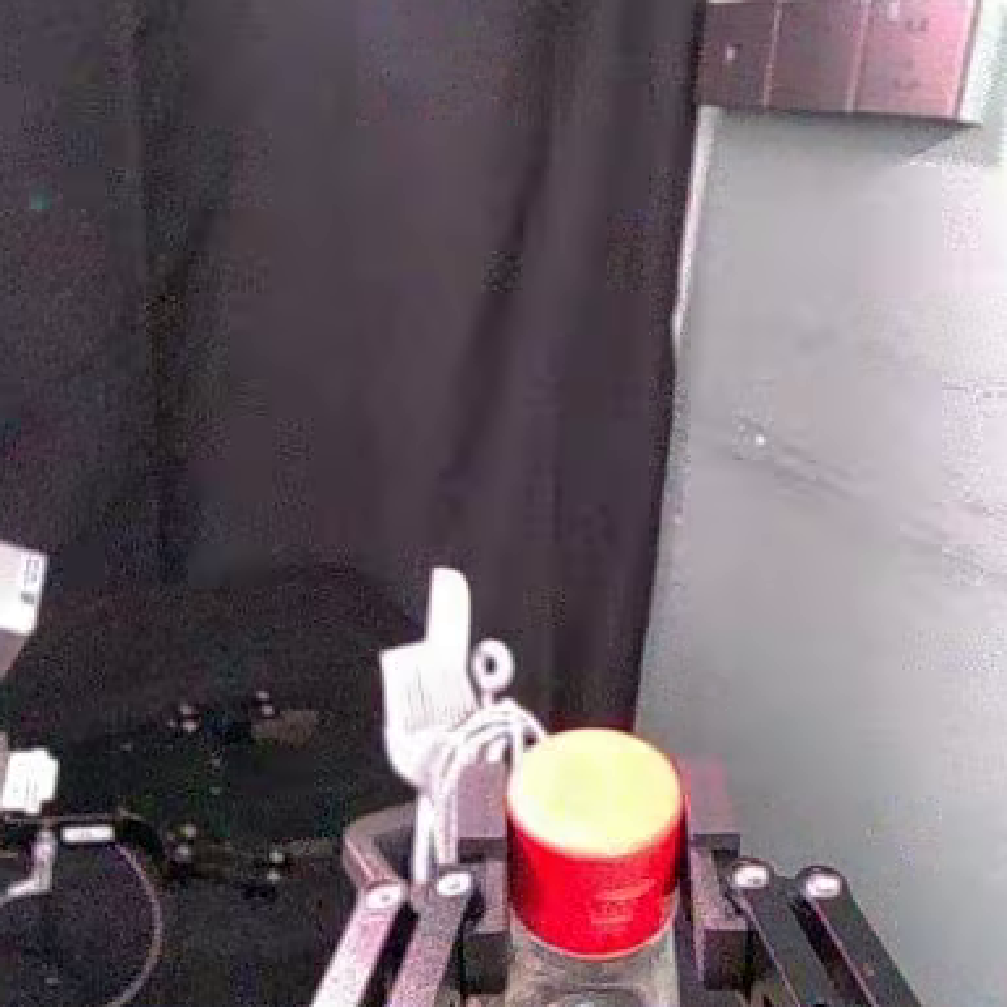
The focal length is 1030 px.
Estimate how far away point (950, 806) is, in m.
0.837
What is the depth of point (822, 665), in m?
0.928
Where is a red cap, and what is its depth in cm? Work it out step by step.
Position in the image: (595, 804)
Opposite edges: (595, 731), (595, 955)
Span in the image = 955 − 731 = 224 px
True span ≈ 3.5 cm
Depth = focal length × true span / span in the image = 1030 × 3.5 / 224 = 16.1 cm
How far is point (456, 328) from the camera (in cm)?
97.3
